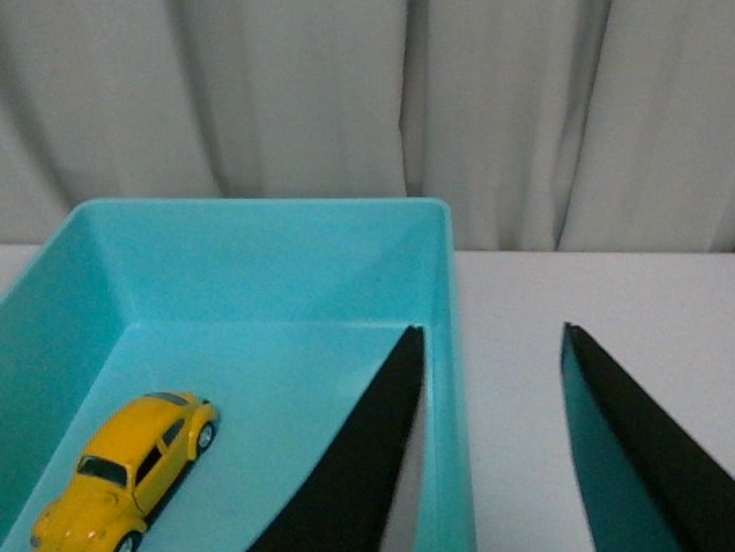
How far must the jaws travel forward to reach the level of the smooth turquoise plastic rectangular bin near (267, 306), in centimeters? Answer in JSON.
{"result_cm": 28}
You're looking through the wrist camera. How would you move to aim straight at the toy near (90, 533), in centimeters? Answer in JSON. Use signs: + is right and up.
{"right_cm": -16, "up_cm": -21}
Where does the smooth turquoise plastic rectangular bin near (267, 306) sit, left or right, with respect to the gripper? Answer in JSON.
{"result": "left"}
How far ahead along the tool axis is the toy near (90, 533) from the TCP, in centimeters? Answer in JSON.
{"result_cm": 10}
